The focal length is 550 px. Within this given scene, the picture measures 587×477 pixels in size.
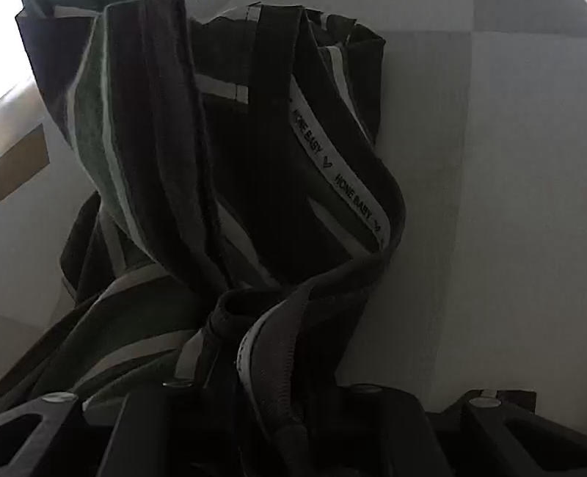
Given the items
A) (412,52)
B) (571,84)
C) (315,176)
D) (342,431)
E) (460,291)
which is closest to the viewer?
(342,431)

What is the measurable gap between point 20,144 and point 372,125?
8.83 inches

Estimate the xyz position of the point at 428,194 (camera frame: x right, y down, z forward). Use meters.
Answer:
(0.054, -0.018, 0.213)

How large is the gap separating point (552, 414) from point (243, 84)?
14.0 cm

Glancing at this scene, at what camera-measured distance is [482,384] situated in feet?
0.551

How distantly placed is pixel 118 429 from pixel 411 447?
4.4 centimetres

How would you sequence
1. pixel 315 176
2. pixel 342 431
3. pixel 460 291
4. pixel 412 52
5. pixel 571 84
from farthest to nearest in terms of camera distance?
pixel 412 52 > pixel 571 84 > pixel 460 291 > pixel 315 176 > pixel 342 431

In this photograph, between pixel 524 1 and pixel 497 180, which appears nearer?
pixel 497 180

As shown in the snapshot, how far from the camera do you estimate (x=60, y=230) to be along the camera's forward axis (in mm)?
262

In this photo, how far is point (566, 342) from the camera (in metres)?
0.166

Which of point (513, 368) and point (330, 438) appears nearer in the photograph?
point (330, 438)

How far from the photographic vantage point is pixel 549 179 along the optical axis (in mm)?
200

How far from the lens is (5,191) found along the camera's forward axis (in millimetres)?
294

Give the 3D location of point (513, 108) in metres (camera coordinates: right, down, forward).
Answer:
(0.098, -0.057, 0.223)

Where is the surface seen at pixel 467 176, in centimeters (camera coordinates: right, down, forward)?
(7.0, -2.5, 21.3)

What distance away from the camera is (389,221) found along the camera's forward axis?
157mm

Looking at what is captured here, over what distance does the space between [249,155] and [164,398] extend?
0.276 ft

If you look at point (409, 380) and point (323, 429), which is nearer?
point (323, 429)

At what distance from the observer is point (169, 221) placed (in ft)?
0.453

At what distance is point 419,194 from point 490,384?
8.2 centimetres

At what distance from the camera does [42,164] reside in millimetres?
296

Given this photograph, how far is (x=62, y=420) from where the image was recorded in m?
0.077

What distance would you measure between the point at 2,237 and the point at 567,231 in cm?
27.8
